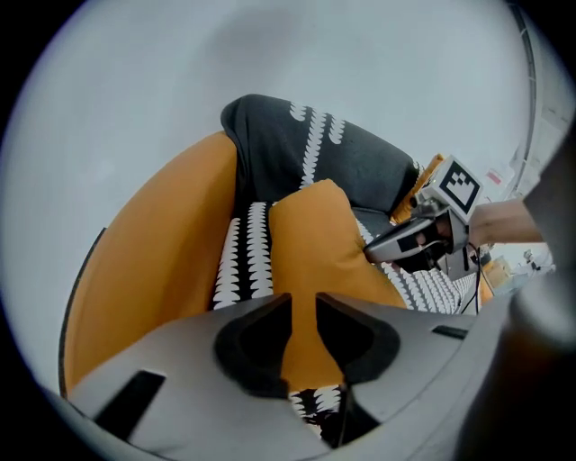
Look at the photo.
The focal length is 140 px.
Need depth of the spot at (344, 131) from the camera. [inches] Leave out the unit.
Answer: 13.9
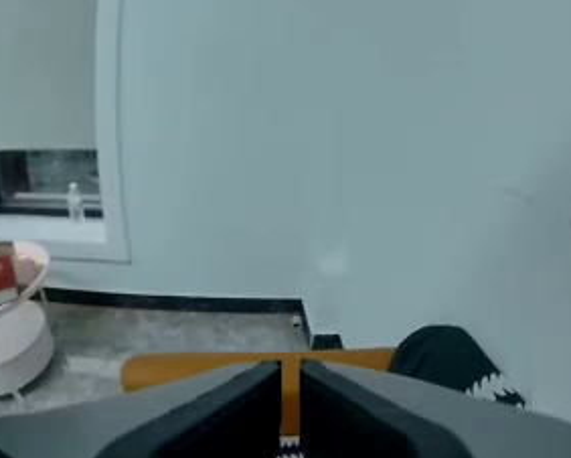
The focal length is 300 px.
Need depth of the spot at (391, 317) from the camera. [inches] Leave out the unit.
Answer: 31.5
